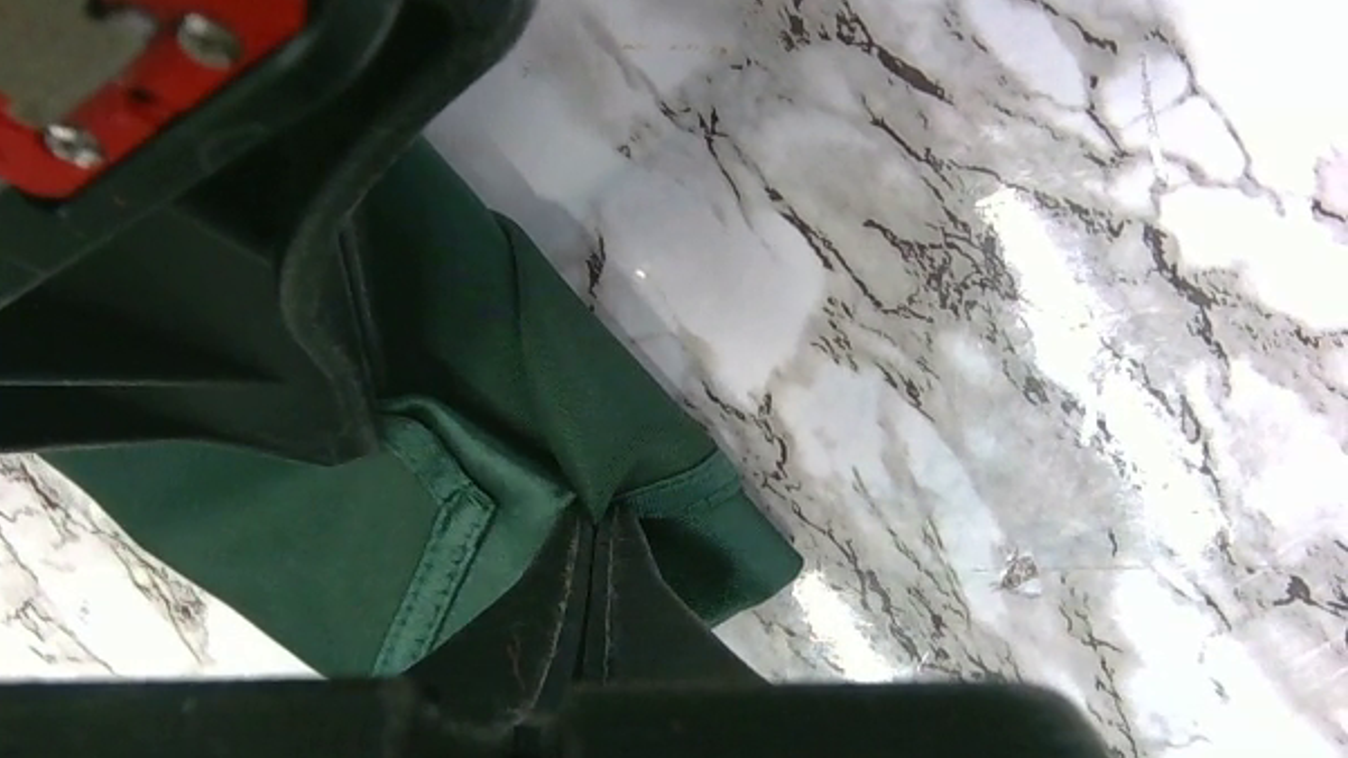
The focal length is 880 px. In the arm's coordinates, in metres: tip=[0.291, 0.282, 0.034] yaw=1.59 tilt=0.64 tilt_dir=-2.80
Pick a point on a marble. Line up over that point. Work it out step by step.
Marble: at (947, 171)
Going straight down, the gripper lands at: (626, 491)
Error right in the image ~ 0.053 m
Error up in the image ~ 0.057 m
Image right, in the arm's axes = (cos(yaw), sin(yaw)) = (cos(1.59), sin(1.59)) = (-0.019, 1.000)
Image up, in the arm's axes = (-sin(yaw), cos(yaw)) = (-1.000, -0.019)
Move = error right * image right + error up * image up = 0.053 * (-0.019, 1.000) + 0.057 * (-1.000, -0.019) = (-0.058, 0.052) m
Goal = tip + move = (0.291, 0.282) + (-0.058, 0.052) = (0.233, 0.334) m
Length of the move = sqrt((-0.058)**2 + 0.052**2) = 0.078 m
Lined up already (within 0.02 m)? 0.078 >= 0.02, so no
